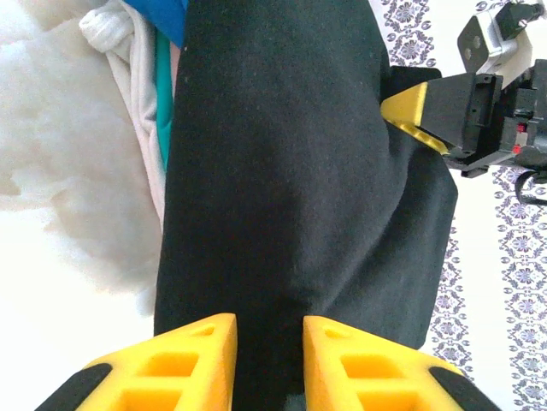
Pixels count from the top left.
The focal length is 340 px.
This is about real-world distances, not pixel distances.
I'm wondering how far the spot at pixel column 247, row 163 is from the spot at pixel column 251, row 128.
12 mm.
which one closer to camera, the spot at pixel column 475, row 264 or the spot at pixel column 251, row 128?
The spot at pixel column 251, row 128.
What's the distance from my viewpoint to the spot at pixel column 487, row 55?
269 mm.
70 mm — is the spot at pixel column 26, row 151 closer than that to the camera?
No.
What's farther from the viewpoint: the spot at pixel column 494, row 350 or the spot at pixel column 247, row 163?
The spot at pixel column 494, row 350.
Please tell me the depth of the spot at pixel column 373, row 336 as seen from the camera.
76 mm.
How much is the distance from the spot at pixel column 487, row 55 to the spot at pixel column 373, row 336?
290 mm.
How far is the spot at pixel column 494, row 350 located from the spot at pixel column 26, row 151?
785 mm.
